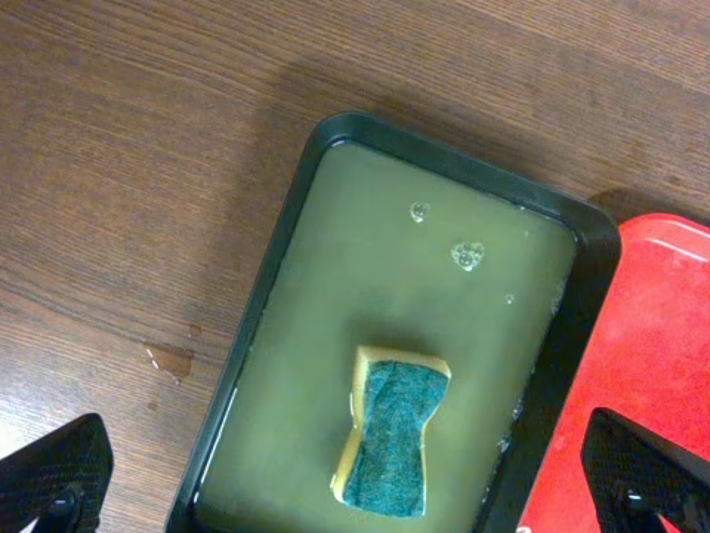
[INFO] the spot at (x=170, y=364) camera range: 11.7 in
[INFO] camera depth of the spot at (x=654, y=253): 12.4 in
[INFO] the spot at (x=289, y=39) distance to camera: 11.9 in
